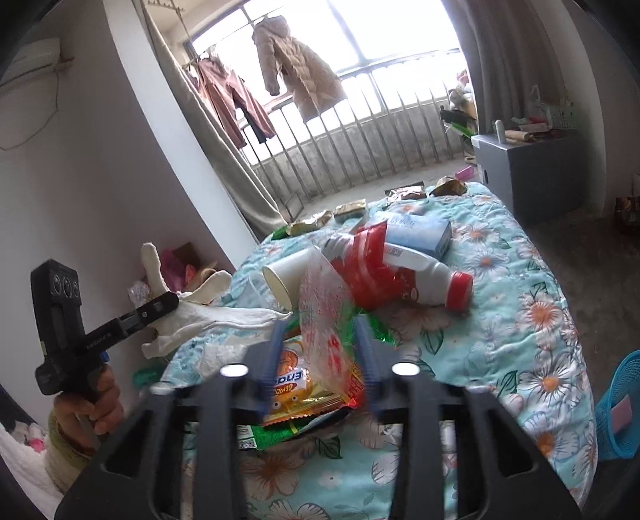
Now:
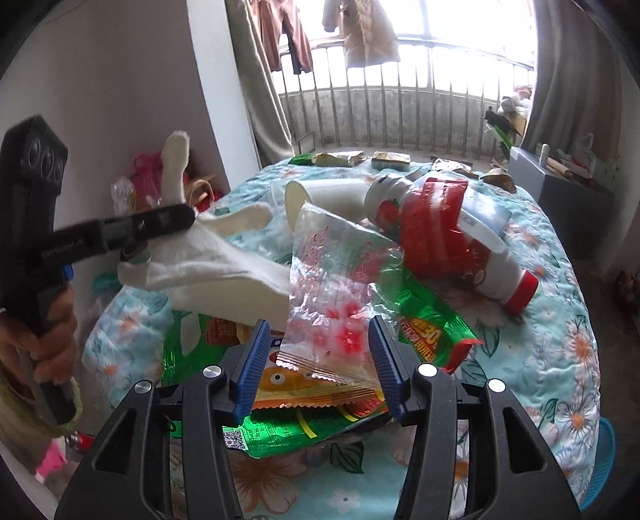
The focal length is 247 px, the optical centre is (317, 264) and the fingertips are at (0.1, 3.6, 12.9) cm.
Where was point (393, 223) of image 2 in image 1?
[342, 275]
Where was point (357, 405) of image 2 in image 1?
[329, 410]
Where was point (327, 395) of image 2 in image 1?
[308, 408]
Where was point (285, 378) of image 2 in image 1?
[280, 403]
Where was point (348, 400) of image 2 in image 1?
[323, 408]
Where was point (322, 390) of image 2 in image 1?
[305, 405]
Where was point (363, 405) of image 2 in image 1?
[333, 408]
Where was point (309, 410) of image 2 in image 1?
[297, 419]
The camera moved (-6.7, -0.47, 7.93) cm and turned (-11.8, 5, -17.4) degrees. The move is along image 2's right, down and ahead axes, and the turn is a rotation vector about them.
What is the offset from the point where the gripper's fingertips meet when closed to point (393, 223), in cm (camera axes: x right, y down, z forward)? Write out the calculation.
Match in image 1: (342, 275)
Lens distortion: small
With the camera's turn undone = (342, 275) rotated by (11.8, -5, 17.4) degrees = (324, 228)
Disparity in x = 324 - 393 = -69 px
Pixels from centre = 324 - 317 = 7 px
Depth = (focal length × move right - pixels from centre × move ahead) / disparity = (247 × (-6.7) - 7 × 7.93) / (-69) = (-1654.9 - 55.51) / (-69) = -1710.41 / (-69) = 24.8 cm
Right of the camera ≈ 8.0 cm
Down from the camera ≈ -4.4 cm
From the fingertips = (right, down, depth) - fingertips = (8.0, -4.4, 24.8) - (0.1, 3.6, 12.9) = (7.9, -8.0, 11.9) cm
Between the fingers? no
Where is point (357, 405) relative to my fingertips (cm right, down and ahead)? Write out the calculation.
Match in image 1: (329, 410)
Lens distortion: too large to triangulate
Depth ≈ 13.1 cm
Right of the camera ≈ 2.4 cm
Down from the camera ≈ 8.6 cm
From the fingertips = (right, down, depth) - fingertips = (2.4, 8.6, 13.1) - (0.1, 3.6, 12.9) = (2.3, 5.0, 0.2) cm
Between the fingers? no
